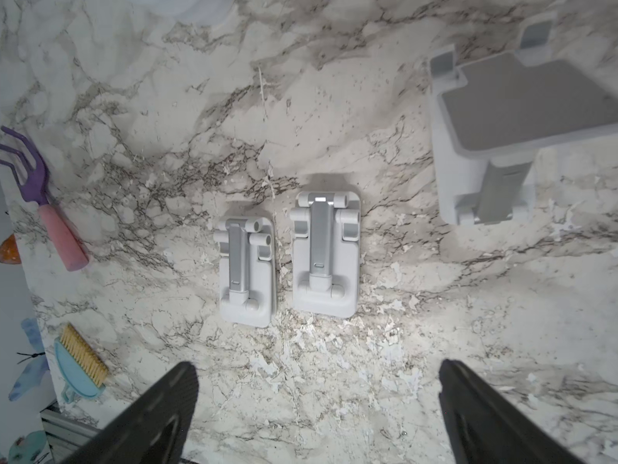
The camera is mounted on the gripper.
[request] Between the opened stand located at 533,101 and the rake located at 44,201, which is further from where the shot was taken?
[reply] the rake
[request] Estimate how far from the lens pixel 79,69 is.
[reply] 337 mm
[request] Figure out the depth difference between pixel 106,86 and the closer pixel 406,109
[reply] 108 mm
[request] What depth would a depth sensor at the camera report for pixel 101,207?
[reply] 369 mm
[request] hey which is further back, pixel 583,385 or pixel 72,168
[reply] pixel 72,168
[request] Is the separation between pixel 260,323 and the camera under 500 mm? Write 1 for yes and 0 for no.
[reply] 1
